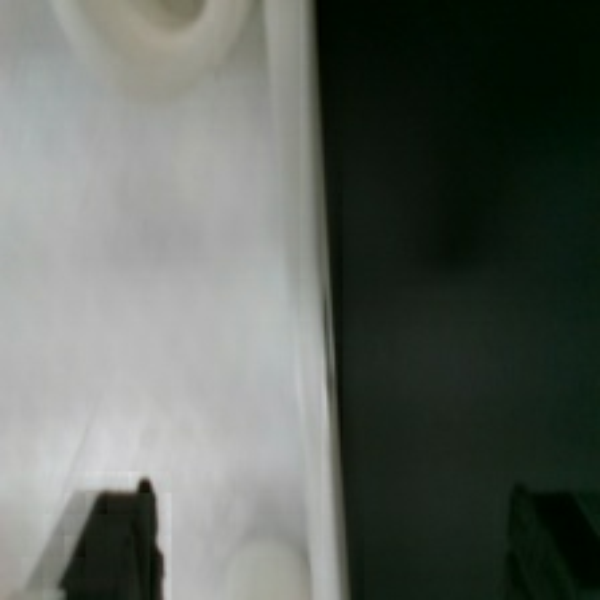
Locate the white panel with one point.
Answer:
(162, 295)

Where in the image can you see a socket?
(148,22)

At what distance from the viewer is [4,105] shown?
10.4cm
